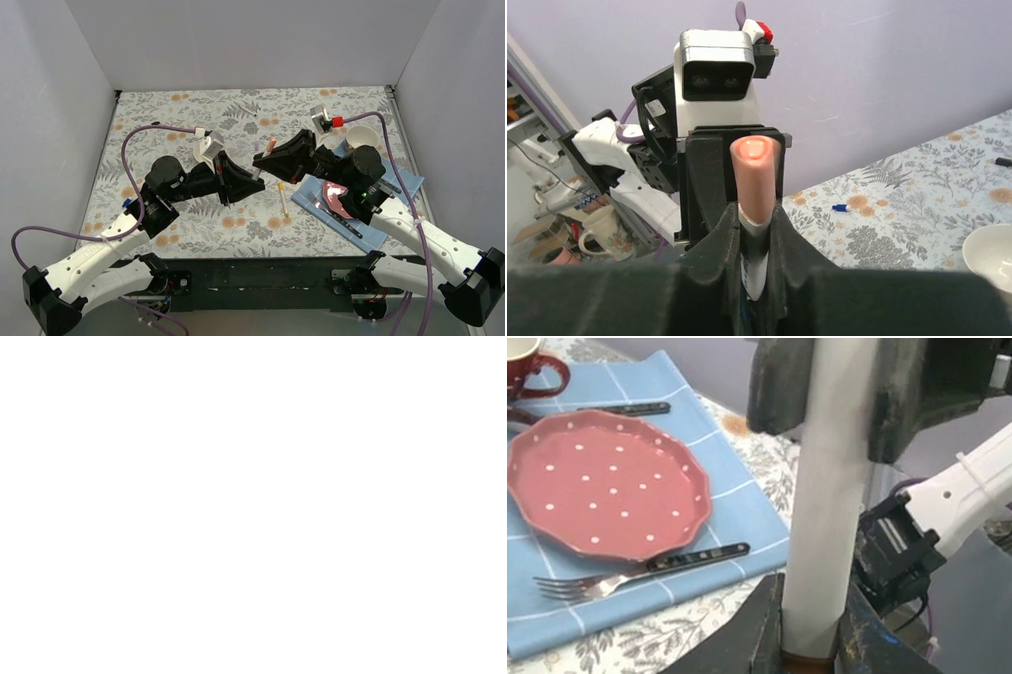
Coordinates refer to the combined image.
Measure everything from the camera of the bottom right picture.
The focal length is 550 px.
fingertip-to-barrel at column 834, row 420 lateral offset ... Right 0.5 centimeters
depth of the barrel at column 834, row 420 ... 9.2 centimeters
